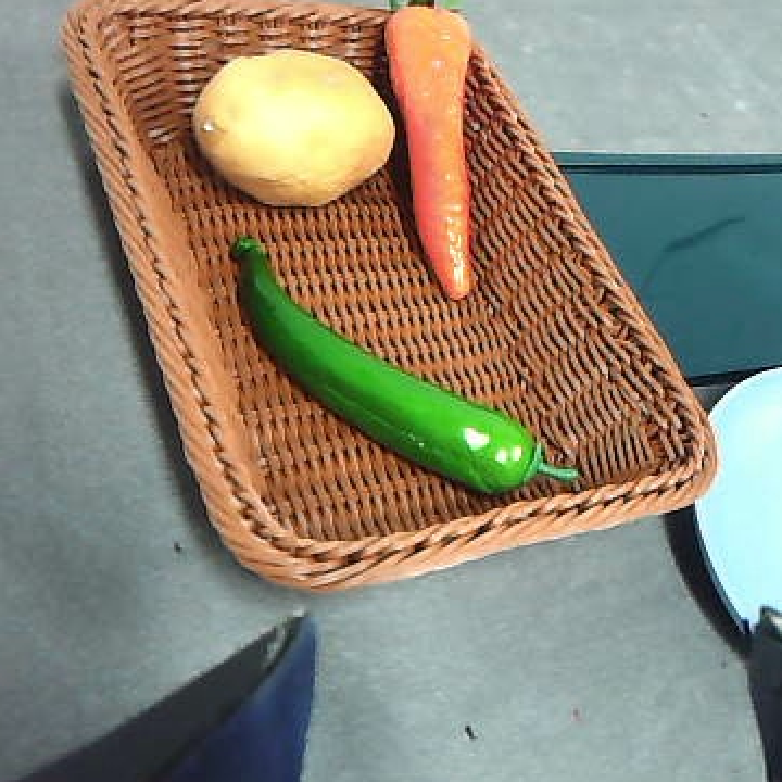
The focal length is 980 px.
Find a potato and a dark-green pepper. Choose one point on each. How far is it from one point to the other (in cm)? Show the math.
Potato: at (292, 129), depth ~ 40.1 cm
Dark-green pepper: at (394, 394), depth ~ 37.1 cm
Difference across the image ~ 11.8 cm
Depth difference = 40.1 - 37.1 = 3.0 cm
Straight-line distance = sqrt(difference across the image**2 + depth difference**2) = sqrt(11.8**2 + 3.0**2) = 12.2 cm
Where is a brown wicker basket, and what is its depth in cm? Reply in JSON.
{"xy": [478, 544], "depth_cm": 32.4}
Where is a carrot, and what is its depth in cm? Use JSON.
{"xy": [431, 129], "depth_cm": 44.5}
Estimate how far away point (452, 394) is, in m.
0.38
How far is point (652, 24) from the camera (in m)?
0.69
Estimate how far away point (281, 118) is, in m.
0.40
